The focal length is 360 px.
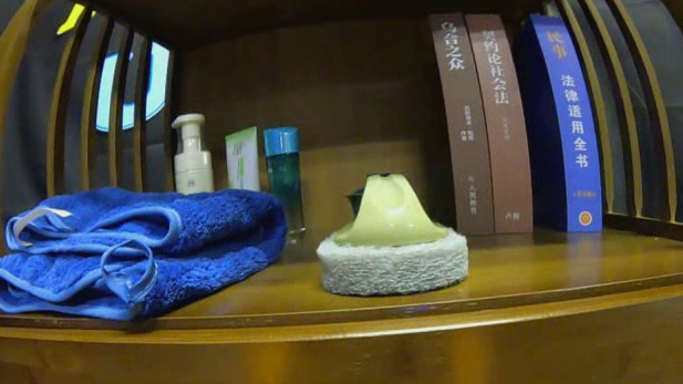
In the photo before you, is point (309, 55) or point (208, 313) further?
point (309, 55)

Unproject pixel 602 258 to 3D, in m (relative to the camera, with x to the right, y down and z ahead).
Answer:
(0.154, 0.035, 0.171)

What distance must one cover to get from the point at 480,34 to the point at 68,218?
397mm

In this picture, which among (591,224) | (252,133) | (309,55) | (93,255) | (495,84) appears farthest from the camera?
(309,55)

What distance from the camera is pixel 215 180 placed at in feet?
1.516

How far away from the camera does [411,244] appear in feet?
0.496

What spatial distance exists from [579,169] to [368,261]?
26.0 centimetres

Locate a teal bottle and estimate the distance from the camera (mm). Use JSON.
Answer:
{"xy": [285, 173], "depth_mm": 388}

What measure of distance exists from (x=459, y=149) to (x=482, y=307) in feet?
0.736

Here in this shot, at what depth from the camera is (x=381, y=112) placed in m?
0.490

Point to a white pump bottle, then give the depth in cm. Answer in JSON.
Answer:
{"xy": [193, 156], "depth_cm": 39.4}

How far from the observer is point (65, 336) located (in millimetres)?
129

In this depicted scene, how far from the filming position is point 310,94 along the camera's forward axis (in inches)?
19.60

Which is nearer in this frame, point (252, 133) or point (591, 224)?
point (591, 224)

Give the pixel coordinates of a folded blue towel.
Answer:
(138, 248)

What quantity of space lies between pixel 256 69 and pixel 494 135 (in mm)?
358

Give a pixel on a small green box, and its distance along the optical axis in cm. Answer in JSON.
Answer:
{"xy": [242, 158], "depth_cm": 40.1}

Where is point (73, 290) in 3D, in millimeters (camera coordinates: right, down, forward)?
(-135, 43, 138)

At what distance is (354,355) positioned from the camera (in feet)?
0.370

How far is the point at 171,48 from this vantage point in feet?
1.604

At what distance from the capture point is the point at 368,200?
0.564 ft

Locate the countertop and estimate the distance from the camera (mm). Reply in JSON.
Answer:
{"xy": [598, 272], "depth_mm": 140}
